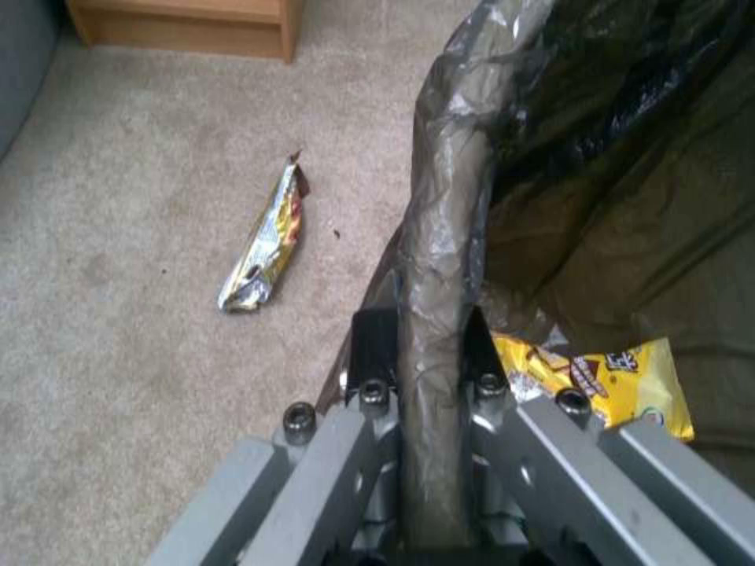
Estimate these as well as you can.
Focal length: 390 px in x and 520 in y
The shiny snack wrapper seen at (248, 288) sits 458 millimeters from the camera.
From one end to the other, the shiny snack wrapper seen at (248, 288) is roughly 186 millimeters.
